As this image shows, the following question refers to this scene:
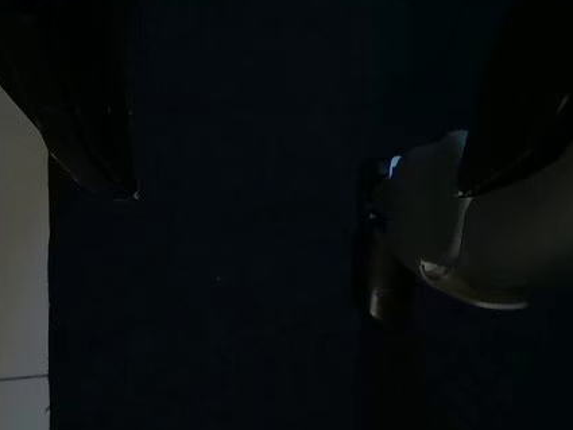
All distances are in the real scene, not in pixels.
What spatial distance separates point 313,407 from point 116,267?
26.0cm

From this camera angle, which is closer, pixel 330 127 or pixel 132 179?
pixel 132 179

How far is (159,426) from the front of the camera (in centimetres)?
55.0

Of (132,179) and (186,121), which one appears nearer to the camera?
(132,179)

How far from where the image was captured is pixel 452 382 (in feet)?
1.831

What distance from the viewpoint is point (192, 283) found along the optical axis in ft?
1.927

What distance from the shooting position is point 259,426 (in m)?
0.550

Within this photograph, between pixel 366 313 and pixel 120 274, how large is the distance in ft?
0.883

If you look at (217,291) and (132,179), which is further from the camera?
(217,291)

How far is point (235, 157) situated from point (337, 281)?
0.182 m

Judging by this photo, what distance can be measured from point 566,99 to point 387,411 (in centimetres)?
53.4

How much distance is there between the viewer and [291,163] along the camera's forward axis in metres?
0.625

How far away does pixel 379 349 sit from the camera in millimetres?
568

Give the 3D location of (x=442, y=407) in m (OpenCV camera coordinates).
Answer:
(0.158, 0.195, 0.554)

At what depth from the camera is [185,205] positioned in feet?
2.000

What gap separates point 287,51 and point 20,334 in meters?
0.457

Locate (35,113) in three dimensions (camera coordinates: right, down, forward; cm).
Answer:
(-3.4, -1.4, 7.3)

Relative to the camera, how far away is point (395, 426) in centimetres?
55.1

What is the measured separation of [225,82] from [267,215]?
17.1cm

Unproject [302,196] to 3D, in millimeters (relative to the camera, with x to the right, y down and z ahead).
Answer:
(17, -21, 614)

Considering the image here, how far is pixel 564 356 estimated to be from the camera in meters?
0.562
